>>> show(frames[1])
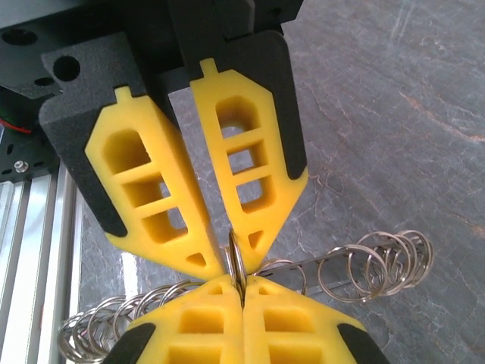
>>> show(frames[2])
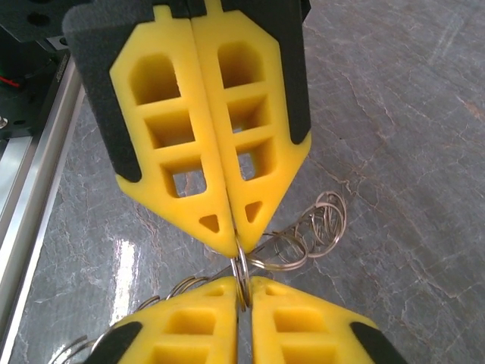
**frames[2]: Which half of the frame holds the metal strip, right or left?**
Left

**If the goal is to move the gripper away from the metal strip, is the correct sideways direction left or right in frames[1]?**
Right

